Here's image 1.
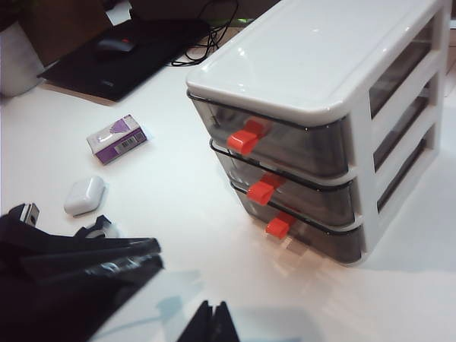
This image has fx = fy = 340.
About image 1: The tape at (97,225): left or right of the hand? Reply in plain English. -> To center on the tape at (97,225), the arm must translate left.
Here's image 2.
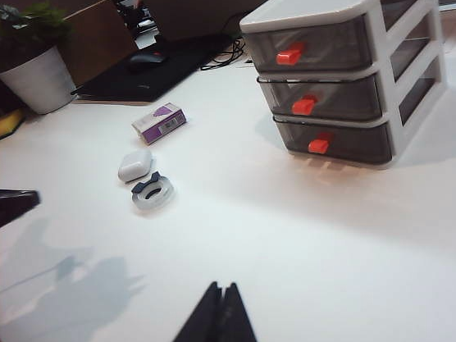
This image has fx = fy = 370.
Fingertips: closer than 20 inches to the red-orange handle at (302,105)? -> yes
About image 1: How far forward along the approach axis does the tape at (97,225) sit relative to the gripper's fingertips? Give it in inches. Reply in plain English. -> The tape at (97,225) lies ahead of the gripper tips, along the gripper axis, by 9.4 inches.
